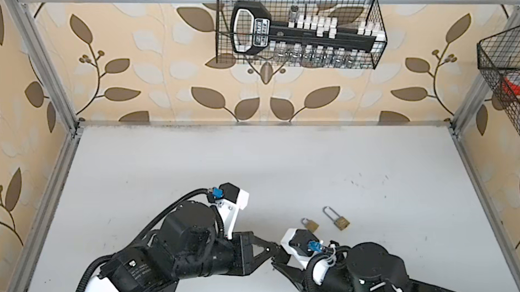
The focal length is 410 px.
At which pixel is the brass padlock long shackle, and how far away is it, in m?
(341, 222), 1.006 m
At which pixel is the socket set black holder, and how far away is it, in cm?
(314, 34), 83.9 cm
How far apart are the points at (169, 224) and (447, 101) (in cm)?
100.6
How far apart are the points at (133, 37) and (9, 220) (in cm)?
54.4
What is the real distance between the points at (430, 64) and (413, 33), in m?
0.125
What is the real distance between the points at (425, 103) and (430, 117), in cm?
7.2
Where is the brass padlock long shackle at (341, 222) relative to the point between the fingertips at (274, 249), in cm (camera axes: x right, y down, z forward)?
19.2, -0.3, 30.3
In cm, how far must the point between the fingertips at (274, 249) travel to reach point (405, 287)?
22.3
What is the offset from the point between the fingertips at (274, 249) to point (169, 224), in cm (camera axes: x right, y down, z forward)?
-15.4, -6.7, -16.3
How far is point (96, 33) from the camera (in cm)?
103.6
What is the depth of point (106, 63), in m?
1.111
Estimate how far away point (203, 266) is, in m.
0.598
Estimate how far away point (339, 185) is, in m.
1.091
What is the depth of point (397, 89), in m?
1.166
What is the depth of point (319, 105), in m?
1.214
